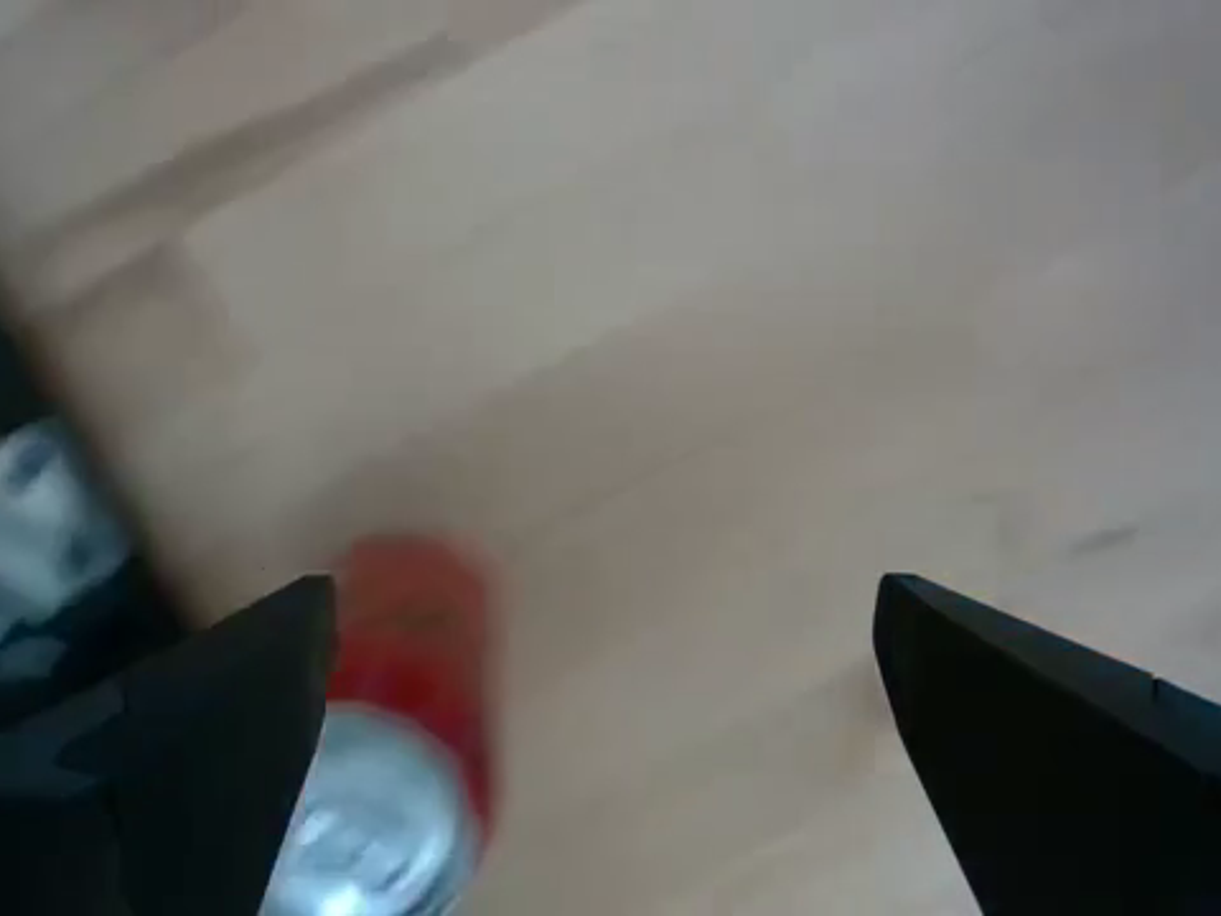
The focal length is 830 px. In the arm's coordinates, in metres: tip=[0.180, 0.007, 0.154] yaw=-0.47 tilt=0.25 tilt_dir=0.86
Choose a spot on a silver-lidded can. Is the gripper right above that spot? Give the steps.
Silver-lidded can: pixel (382, 843)
Going straight down, the gripper lands at: (518, 474)
Gap right in the picture: about -0.036 m
Gap up in the picture: about -0.069 m
Picture right, in the arm's axes = (cos(yaw), sin(yaw)) = (cos(-0.47), sin(-0.47)) = (0.892, -0.453)
Picture up, in the arm's axes = (-sin(yaw), cos(yaw)) = (0.453, 0.892)
Move = gap right * picture right + gap up * picture up = -0.036 * (0.892, -0.453) + (-0.069) * (0.453, 0.892) = (-0.063, -0.045) m
Goal = tip + move = (0.180, 0.007) + (-0.063, -0.045) = (0.117, -0.038) m
Distance to move = sqrt((-0.063)^2 + (-0.045)^2) = 0.077 m
Lined up (within 0.02 m)? 0.077 >= 0.02, so no
